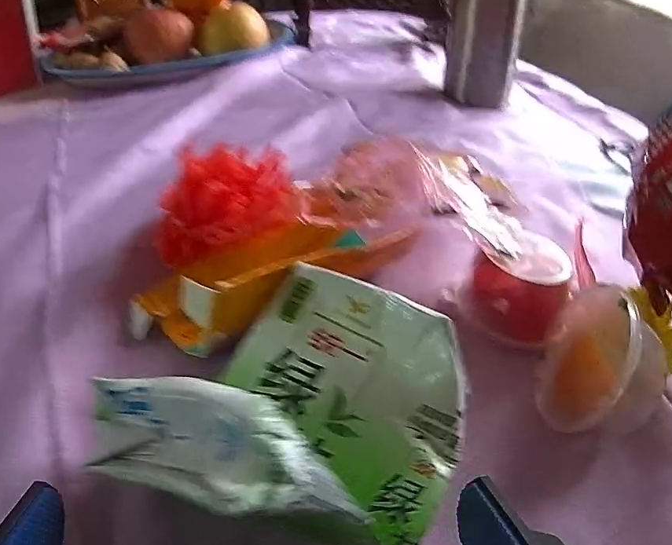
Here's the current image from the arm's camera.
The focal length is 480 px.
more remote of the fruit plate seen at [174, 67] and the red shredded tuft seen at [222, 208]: The fruit plate
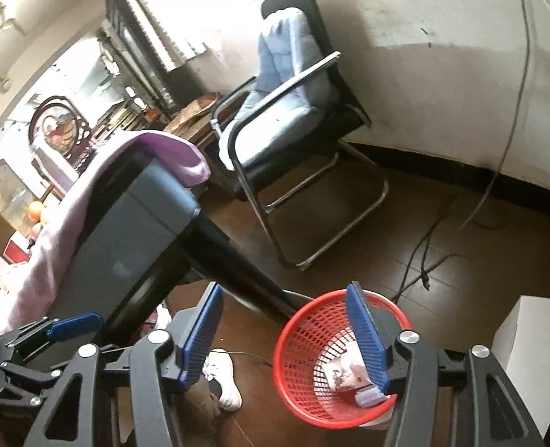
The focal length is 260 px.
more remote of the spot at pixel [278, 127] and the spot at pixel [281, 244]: The spot at pixel [281, 244]
